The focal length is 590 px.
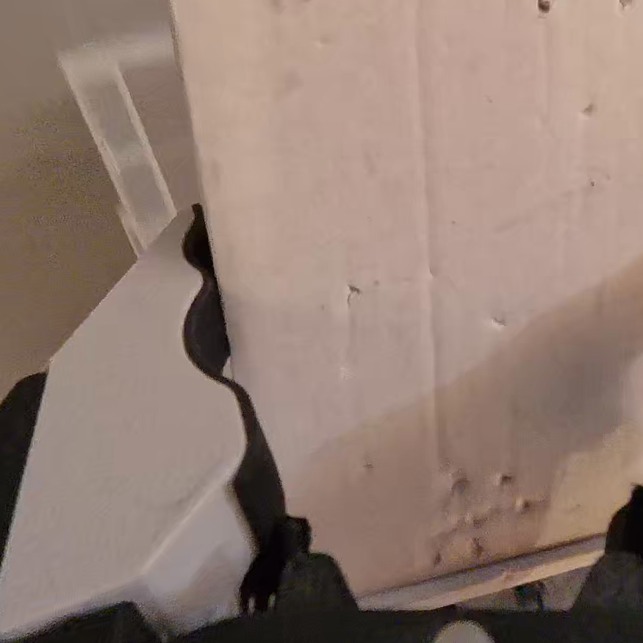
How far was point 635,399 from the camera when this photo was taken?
12.1 cm

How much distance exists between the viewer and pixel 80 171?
0.282 m

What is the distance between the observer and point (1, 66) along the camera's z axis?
0.842 ft

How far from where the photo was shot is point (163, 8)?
10.41 inches

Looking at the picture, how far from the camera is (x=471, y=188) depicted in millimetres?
104

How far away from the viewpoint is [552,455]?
12.5cm

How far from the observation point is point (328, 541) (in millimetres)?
131

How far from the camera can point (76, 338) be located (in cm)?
10.1

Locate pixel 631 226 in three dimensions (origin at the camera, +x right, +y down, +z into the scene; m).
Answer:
(0.063, -0.019, 0.107)

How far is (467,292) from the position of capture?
111 millimetres

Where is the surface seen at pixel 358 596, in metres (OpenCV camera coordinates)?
(0.011, 0.058, 0.137)
